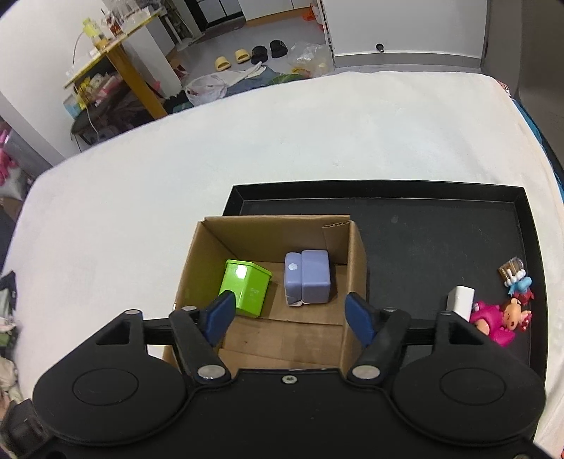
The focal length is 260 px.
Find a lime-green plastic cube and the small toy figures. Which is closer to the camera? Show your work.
Lime-green plastic cube: pixel (245, 287), depth ≈ 25.0 cm
Small toy figures: pixel (500, 314), depth ≈ 19.2 cm
Compare the depths: 19.2 < 25.0
Answer: small toy figures
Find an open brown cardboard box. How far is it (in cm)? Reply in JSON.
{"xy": [356, 261], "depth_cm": 20.0}
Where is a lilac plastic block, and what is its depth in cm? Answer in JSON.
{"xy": [308, 280], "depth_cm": 24.0}
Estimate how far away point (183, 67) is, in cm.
171.3
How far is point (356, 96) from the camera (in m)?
0.418
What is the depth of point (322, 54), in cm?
109.0
